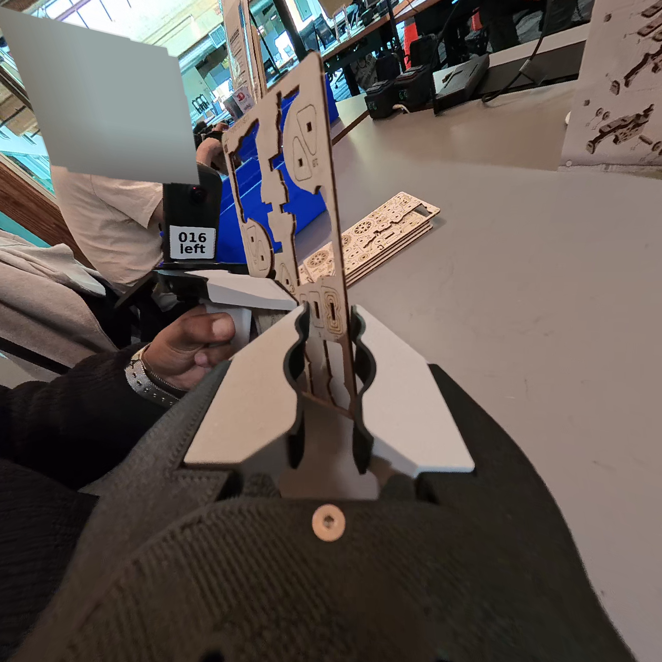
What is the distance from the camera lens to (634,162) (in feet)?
0.763

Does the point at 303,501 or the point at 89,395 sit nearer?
the point at 303,501

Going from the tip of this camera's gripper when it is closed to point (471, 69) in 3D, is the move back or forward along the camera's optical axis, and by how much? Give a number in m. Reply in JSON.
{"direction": "forward", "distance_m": 0.346}

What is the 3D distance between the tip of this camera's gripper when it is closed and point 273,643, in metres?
0.128

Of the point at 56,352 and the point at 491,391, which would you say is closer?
the point at 491,391

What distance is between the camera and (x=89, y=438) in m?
0.276

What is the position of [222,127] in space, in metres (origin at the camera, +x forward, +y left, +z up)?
(0.936, 0.367, 0.685)

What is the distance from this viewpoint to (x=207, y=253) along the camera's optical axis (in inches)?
10.69

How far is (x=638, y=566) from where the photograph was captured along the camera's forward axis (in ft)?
0.389

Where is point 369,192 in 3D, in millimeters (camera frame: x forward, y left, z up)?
(453, -63, 226)

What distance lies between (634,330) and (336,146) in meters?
0.717

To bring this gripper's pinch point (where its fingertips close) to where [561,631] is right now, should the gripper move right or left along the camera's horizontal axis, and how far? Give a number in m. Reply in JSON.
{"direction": "right", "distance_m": 0.032}

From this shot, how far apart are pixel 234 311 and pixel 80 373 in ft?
0.709

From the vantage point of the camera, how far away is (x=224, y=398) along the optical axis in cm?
7.9

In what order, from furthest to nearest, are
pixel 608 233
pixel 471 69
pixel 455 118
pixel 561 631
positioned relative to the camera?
1. pixel 471 69
2. pixel 455 118
3. pixel 608 233
4. pixel 561 631

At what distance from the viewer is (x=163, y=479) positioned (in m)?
0.060

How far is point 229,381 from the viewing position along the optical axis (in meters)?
0.085

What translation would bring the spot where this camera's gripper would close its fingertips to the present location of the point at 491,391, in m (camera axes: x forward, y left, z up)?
(0.034, -0.108, -0.055)

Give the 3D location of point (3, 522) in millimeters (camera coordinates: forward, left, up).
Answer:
(190, 224, -131)

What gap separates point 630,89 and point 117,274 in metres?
1.212

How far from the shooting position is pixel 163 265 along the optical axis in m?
0.220

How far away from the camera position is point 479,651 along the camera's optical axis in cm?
3.7

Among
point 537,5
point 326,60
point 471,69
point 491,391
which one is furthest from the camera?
point 326,60

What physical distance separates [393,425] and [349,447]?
15.4 centimetres

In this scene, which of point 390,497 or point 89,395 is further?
point 89,395

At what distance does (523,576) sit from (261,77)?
4.127ft

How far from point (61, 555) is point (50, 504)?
0.143ft
